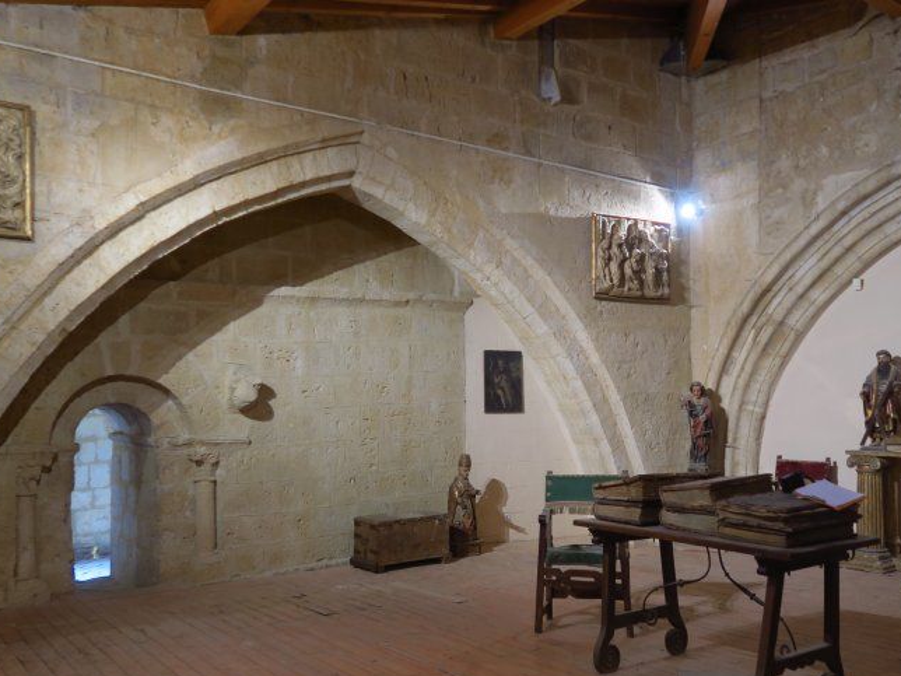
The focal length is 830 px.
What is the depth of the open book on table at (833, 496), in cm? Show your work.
Edges: (795, 490), (863, 496)
Real span: about 26.5 cm
Span in pixels = sqrt((863 - 795)^2 + (496 - 490)^2) = 68 px
Depth = focal length * real span / span in pixels = 830 * 26.5 / 68 = 323.5 cm
